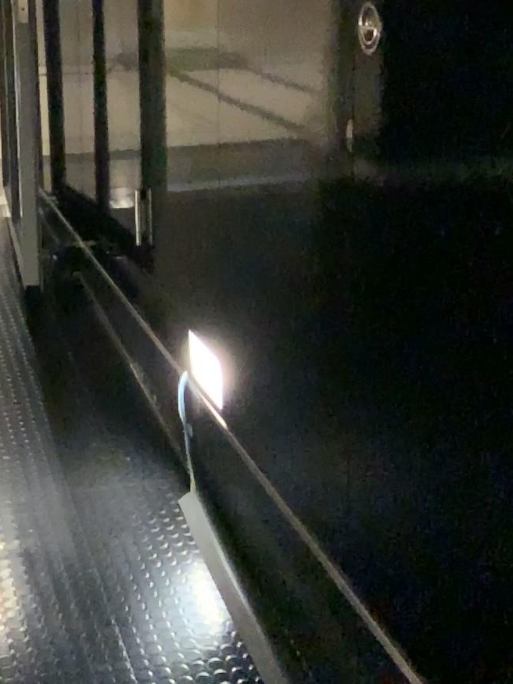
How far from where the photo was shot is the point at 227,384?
9.64 feet

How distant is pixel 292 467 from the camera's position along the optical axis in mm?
2530

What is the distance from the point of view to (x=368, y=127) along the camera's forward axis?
6.30ft

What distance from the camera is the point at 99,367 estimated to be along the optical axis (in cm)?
379

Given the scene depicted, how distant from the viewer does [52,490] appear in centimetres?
305

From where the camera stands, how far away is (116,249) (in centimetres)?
420

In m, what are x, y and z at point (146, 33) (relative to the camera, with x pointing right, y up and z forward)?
(-0.35, 1.00, 3.96)

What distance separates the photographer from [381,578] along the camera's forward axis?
2.18m

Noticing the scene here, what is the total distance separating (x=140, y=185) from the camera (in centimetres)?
416

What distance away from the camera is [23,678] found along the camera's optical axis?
2.41 meters
